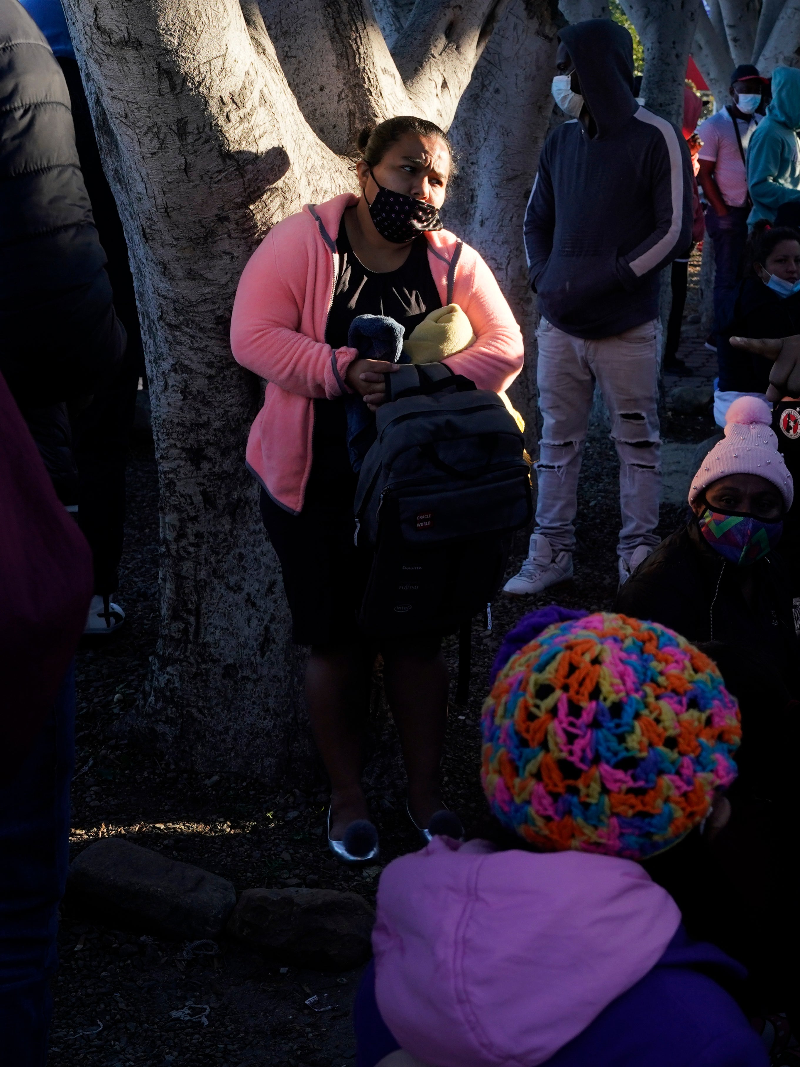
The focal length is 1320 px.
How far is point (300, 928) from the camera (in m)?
3.273
